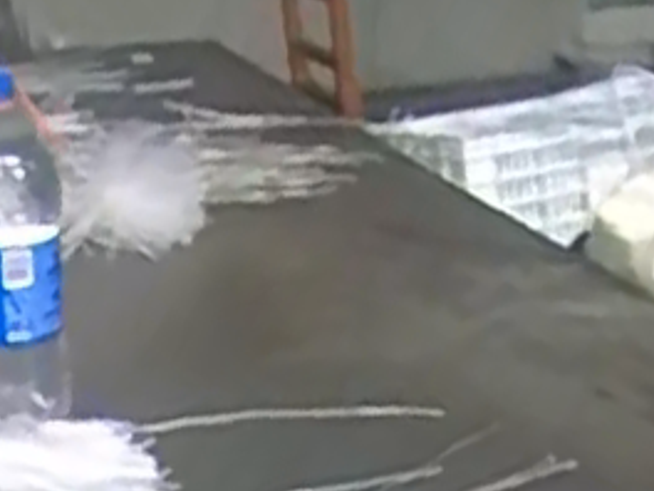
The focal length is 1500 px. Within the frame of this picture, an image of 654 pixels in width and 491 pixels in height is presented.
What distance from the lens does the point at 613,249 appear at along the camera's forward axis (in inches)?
74.35

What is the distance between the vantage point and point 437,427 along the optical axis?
4.472 feet

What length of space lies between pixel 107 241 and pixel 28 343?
2.028ft

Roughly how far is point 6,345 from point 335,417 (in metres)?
0.313

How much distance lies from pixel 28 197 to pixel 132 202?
75.8 cm

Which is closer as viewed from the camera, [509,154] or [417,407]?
[417,407]

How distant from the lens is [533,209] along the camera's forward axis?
268.8 cm

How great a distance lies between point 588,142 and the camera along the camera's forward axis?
244.9 cm

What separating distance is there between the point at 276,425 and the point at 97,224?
23.48 inches

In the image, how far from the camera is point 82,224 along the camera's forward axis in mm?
1934

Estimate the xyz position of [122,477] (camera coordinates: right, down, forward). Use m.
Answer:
(-0.170, 0.193, 1.236)

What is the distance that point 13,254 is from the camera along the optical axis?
4.136 ft

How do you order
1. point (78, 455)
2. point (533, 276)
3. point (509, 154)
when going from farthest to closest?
1. point (509, 154)
2. point (533, 276)
3. point (78, 455)

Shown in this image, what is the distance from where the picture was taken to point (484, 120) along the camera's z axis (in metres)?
2.560

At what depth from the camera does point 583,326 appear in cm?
165.2

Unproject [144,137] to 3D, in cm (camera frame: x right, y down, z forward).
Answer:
(-25.8, -15.3, 211.7)

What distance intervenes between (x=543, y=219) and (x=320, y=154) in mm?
477

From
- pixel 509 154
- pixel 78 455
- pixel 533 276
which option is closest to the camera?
pixel 78 455

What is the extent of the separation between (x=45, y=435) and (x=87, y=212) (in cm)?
68.5

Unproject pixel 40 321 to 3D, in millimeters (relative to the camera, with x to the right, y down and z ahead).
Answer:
(-245, 65, 1272)

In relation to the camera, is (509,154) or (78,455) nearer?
(78,455)

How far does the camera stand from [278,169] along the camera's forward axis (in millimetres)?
2370
